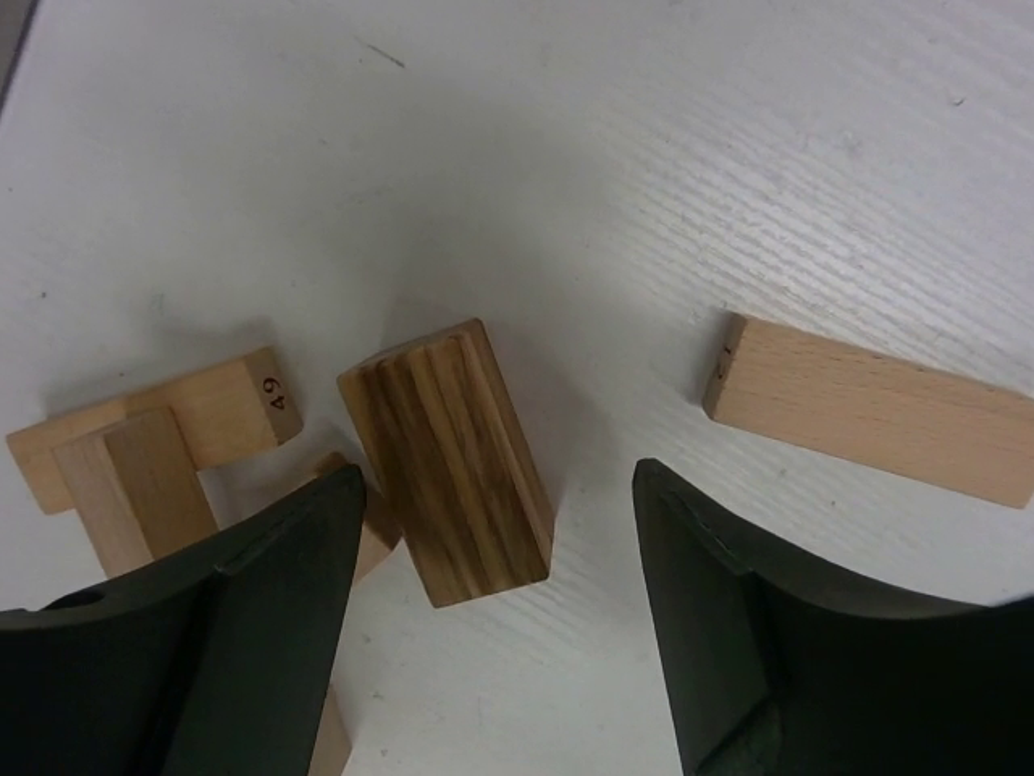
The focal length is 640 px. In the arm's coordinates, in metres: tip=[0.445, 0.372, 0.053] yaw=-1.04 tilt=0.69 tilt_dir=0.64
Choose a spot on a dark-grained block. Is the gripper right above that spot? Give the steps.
Dark-grained block: pixel (448, 461)
Going straight down, the gripper lands at: (497, 475)
Error right in the image ≈ -0.009 m
Error up in the image ≈ 0.006 m
Image right, in the arm's axes = (cos(yaw), sin(yaw)) = (cos(-1.04), sin(-1.04)) = (0.506, -0.862)
Image up, in the arm's axes = (-sin(yaw), cos(yaw)) = (0.862, 0.506)
Move = error right * image right + error up * image up = -0.009 * (0.506, -0.862) + 0.006 * (0.862, 0.506) = (0.001, 0.011) m
Target = tip + move = (0.445, 0.372) + (0.001, 0.011) = (0.446, 0.383) m
Distance to move = sqrt(0.001^2 + 0.011^2) = 0.011 m
Lined up (within 0.02 m)? 0.011 < 0.02, so yes
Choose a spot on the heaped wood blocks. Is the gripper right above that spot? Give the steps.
Heaped wood blocks: pixel (146, 453)
Going straight down, the gripper lands at: (497, 475)
Error right in the image ≈ -0.083 m
Error up in the image ≈ 0.006 m
Image right, in the arm's axes = (cos(yaw), sin(yaw)) = (cos(-1.04), sin(-1.04)) = (0.506, -0.862)
Image up, in the arm's axes = (-sin(yaw), cos(yaw)) = (0.862, 0.506)
Move = error right * image right + error up * image up = -0.083 * (0.506, -0.862) + 0.006 * (0.862, 0.506) = (-0.037, 0.075) m
Target = tip + move = (0.445, 0.372) + (-0.037, 0.075) = (0.408, 0.447) m
Distance to move = sqrt((-0.037)^2 + 0.075^2) = 0.084 m
Lined up (within 0.02 m)? 0.084 >= 0.02, so no
